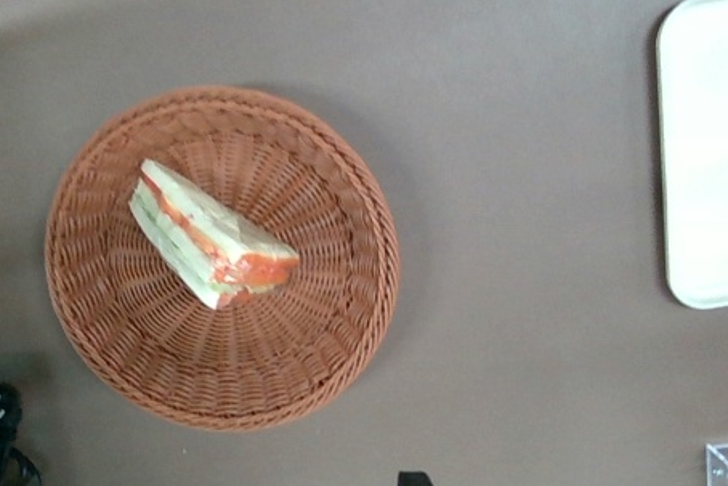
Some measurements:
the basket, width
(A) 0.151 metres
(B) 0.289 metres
(B)
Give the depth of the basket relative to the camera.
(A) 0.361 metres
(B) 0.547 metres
(B)
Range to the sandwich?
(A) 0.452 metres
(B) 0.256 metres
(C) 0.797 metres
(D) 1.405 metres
(A)
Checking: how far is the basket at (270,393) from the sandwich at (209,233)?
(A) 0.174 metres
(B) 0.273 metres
(A)
